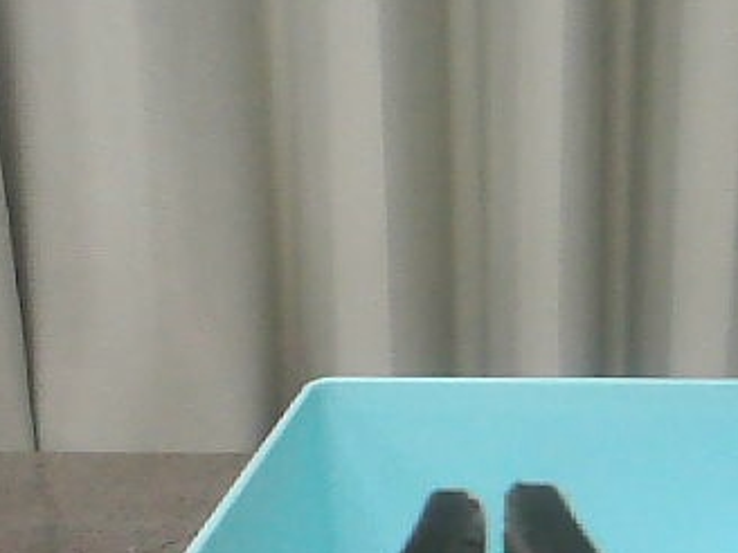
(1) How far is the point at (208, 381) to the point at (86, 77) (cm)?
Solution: Roughly 20.1 cm
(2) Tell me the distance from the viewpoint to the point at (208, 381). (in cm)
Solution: Roughly 73.1 cm
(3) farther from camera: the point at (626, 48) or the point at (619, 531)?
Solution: The point at (626, 48)
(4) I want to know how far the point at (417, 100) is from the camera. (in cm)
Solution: Roughly 68.2 cm
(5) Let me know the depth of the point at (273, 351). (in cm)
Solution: Roughly 73.7 cm
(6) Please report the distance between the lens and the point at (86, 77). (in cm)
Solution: Roughly 69.9 cm
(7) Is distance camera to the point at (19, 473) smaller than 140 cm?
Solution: Yep
